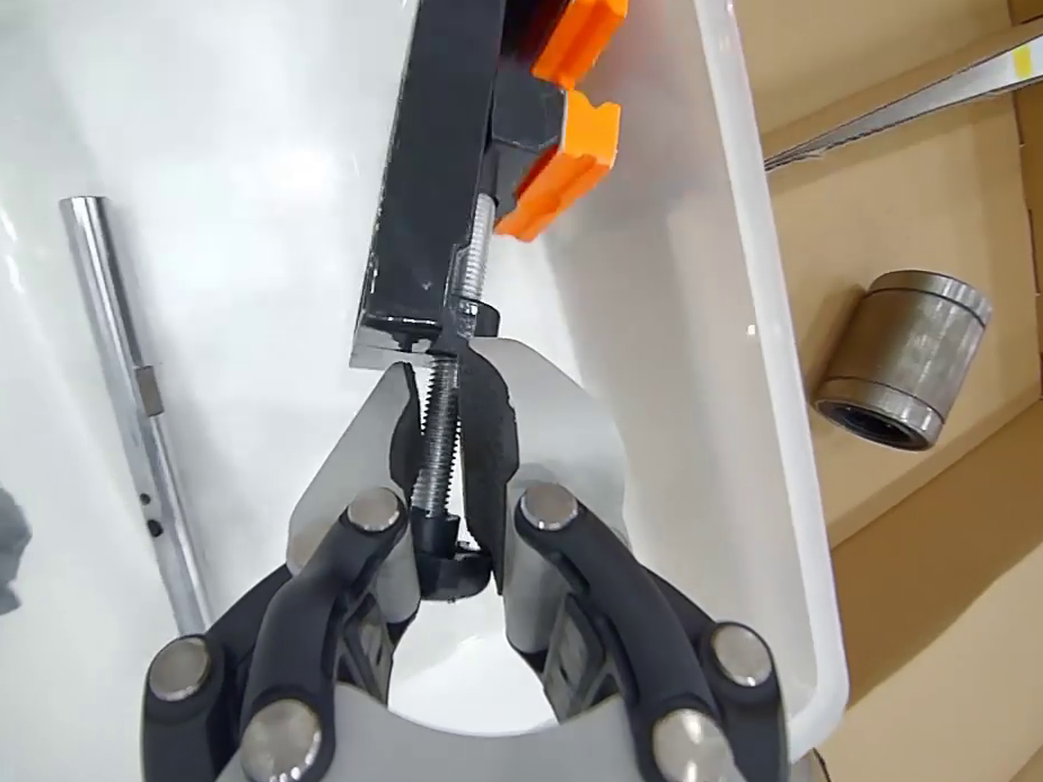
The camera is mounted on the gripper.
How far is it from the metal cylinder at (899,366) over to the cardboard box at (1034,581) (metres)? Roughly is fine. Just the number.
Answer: 0.15
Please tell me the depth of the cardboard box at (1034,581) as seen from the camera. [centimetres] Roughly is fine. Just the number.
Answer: 25
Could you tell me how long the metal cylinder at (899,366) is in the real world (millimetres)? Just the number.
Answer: 82
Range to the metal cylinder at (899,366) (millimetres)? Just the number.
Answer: 232
